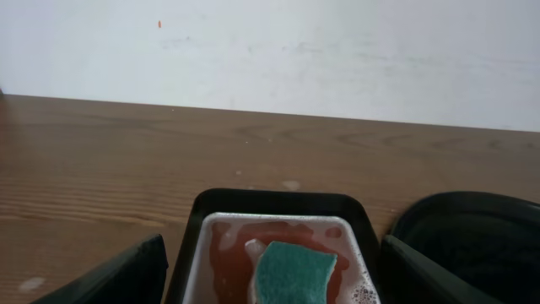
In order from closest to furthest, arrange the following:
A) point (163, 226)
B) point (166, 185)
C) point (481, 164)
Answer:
point (163, 226), point (166, 185), point (481, 164)

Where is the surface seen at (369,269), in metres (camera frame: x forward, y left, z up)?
(0.268, -0.096, -0.115)

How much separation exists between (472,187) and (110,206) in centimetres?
52.3

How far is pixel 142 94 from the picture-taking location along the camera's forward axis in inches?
23.31

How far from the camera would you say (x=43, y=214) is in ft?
1.012

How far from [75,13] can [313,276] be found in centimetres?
61.9

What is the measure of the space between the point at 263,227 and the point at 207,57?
0.390m

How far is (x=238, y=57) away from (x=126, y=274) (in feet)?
1.750

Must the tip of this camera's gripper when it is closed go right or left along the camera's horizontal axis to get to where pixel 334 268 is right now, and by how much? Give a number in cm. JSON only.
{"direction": "right", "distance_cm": 6.2}

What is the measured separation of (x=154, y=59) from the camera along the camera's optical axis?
557 mm

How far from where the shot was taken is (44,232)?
288 mm

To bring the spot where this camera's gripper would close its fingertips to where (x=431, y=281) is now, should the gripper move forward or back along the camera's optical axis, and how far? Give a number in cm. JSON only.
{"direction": "back", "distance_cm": 3.0}

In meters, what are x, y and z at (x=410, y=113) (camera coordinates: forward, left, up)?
(0.627, -0.317, 0.090)

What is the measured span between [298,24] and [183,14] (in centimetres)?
21.9

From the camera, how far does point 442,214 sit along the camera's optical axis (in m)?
0.352

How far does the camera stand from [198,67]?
1.853ft

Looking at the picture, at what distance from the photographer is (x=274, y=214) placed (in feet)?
1.068

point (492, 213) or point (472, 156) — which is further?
point (472, 156)

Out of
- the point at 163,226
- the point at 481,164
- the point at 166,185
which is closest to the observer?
the point at 163,226

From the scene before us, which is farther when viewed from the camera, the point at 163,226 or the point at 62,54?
the point at 62,54

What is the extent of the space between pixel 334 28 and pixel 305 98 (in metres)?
0.149

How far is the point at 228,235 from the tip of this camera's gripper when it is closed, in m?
0.211

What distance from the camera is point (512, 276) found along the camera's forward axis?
288 mm

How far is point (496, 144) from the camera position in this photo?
1.902 feet

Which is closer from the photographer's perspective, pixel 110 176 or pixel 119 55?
pixel 110 176

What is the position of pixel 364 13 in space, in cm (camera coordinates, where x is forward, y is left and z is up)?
(52.0, -17.5, 26.5)

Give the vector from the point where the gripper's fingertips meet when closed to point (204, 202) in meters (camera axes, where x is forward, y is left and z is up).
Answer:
(0.215, 0.076, -0.022)
